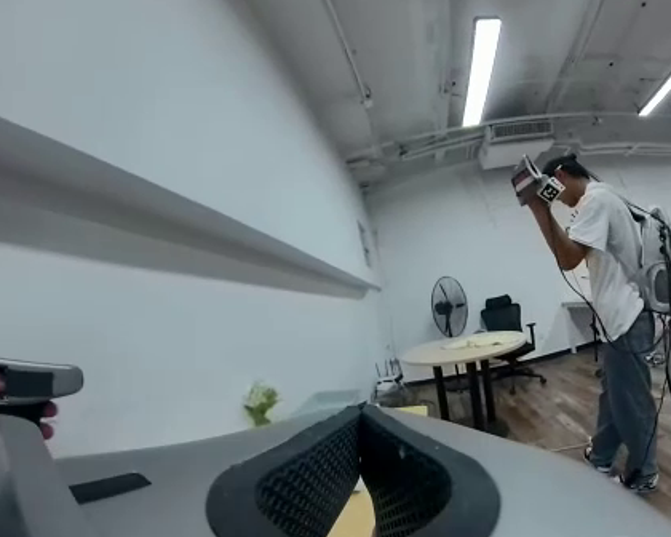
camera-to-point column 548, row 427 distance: 3.7 ft
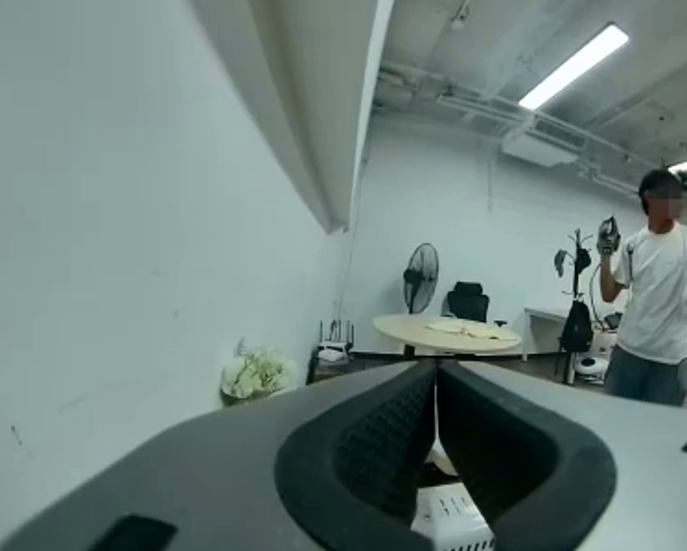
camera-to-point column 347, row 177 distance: 3.7 ft
